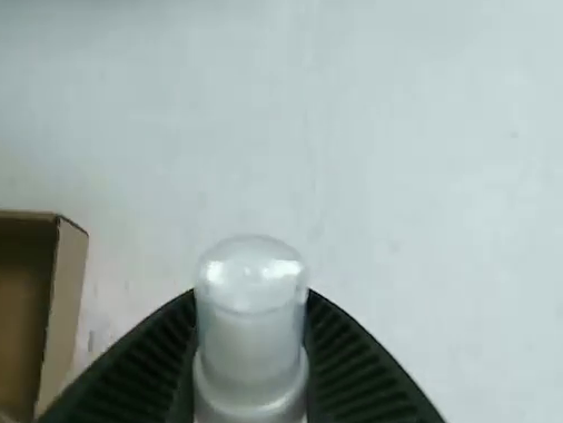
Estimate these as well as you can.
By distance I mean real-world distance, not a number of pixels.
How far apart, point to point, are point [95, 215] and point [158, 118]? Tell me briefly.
I'd say 73 millimeters.
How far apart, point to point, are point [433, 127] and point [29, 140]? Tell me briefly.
I'd say 255 millimeters.
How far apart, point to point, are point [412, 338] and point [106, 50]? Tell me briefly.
I'd say 266 millimeters.
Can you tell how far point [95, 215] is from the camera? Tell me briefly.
It's about 305 millimeters away.
